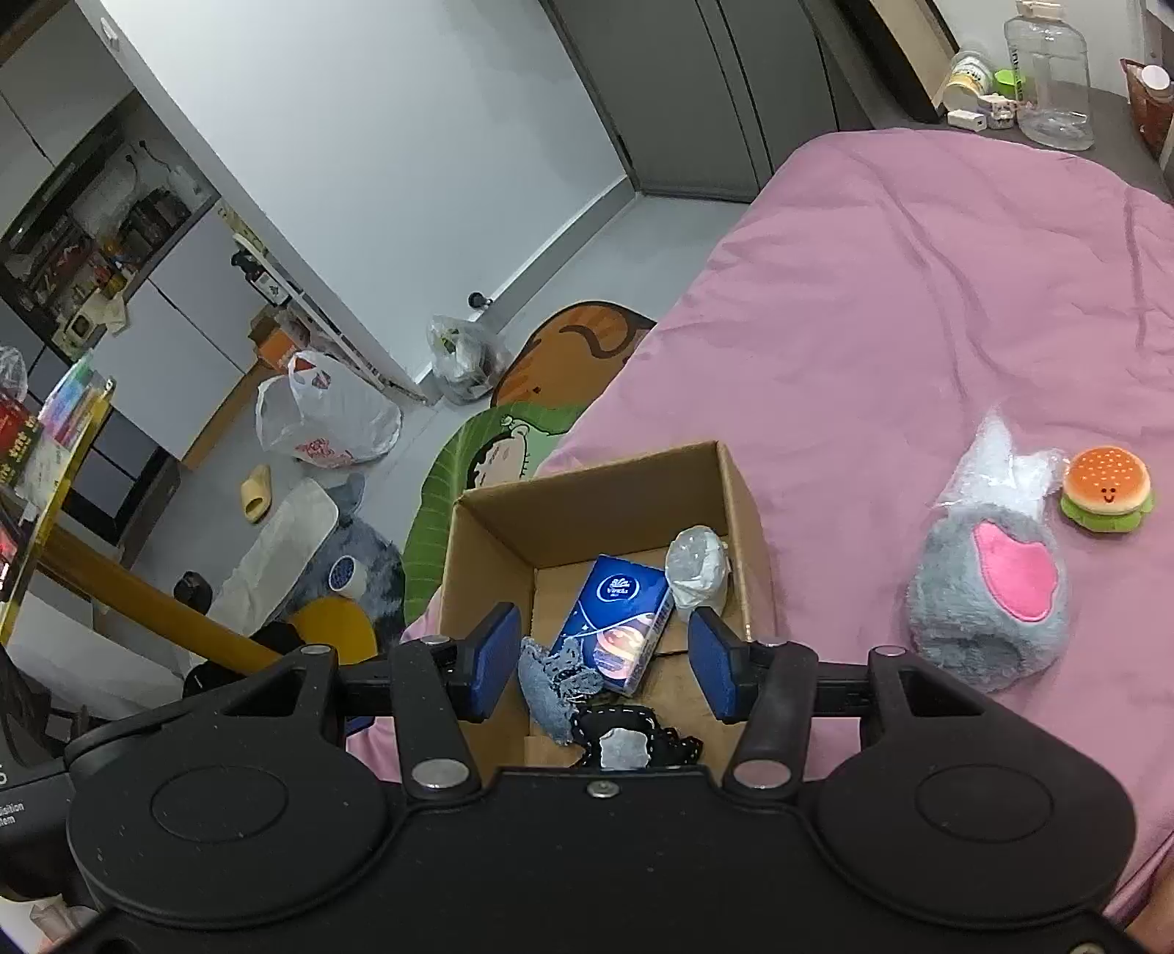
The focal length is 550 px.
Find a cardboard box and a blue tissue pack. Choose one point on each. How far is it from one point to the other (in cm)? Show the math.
Cardboard box: at (527, 541), depth: about 32.9 cm
Blue tissue pack: at (621, 610), depth: about 28.9 cm
Difference in the image plane: about 6.5 cm
Depth difference = 32.9 - 28.9 = 4.0 cm
Total distance = sqrt(difference in the image plane^2 + depth difference^2) = sqrt(6.5^2 + 4.0^2) = 7.6 cm
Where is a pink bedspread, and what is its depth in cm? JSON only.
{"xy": [907, 282], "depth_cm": 35.2}
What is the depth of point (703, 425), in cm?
36.8
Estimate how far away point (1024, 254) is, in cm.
31.2
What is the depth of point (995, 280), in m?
0.316
